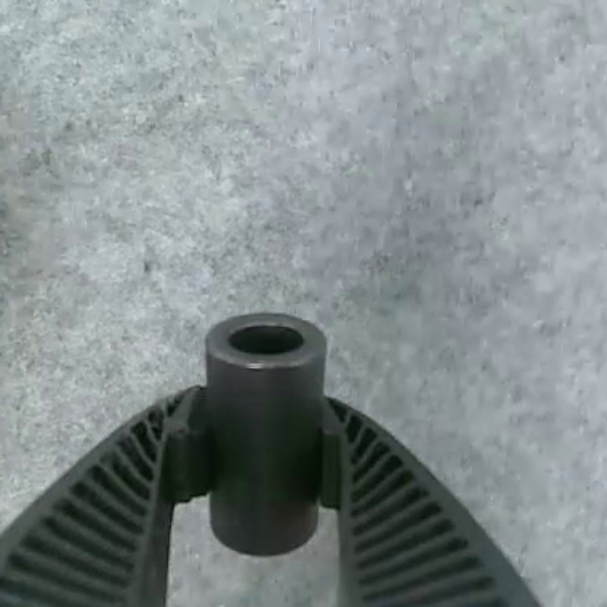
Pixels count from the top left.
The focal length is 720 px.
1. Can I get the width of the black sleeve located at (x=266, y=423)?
1.8 centimeters
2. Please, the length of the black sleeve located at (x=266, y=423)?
4.2 centimeters
